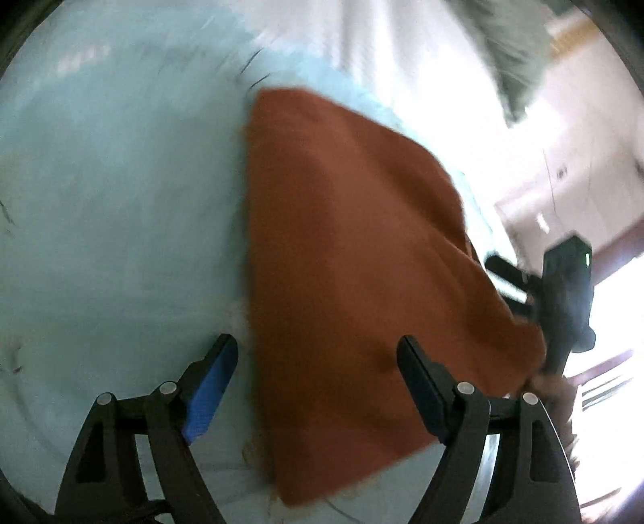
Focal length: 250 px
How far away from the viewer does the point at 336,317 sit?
123 millimetres.

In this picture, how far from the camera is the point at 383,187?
187 millimetres.

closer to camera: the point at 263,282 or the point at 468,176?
The point at 263,282.

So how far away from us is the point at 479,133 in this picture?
412 millimetres.

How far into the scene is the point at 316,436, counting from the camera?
104 millimetres.

